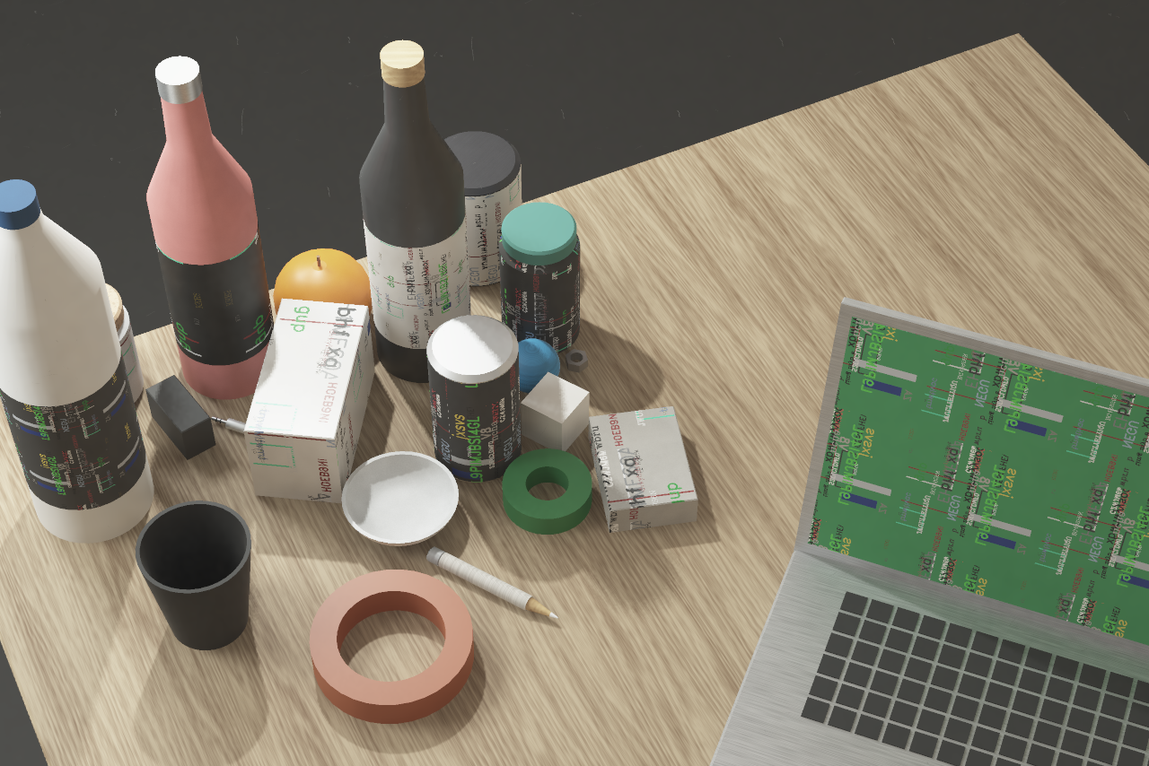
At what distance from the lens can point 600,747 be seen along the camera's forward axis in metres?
1.448

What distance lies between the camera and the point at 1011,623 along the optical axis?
150.0 cm

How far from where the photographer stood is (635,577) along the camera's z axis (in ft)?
5.058

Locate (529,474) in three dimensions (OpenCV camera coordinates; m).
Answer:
(-0.034, 0.068, 1.580)

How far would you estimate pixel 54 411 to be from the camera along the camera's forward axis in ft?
4.752

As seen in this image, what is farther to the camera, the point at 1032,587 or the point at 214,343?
the point at 214,343

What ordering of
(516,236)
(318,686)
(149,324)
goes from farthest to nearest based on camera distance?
(149,324), (516,236), (318,686)

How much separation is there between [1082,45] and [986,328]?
1.533 metres

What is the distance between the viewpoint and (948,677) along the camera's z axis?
4.822ft

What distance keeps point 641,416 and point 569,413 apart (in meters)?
0.055

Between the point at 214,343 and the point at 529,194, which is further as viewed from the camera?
the point at 529,194

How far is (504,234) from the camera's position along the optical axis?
160.4 centimetres

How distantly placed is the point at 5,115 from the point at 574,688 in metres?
1.826

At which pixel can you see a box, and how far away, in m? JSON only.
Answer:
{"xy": [311, 401], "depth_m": 1.551}

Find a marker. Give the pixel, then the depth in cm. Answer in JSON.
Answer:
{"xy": [486, 581], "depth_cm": 152.5}

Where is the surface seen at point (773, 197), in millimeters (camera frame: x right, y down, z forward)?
(168, -157, 1801)

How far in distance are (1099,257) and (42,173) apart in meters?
1.665

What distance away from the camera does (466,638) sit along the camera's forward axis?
147.8 centimetres

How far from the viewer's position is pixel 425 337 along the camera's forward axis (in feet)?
5.331
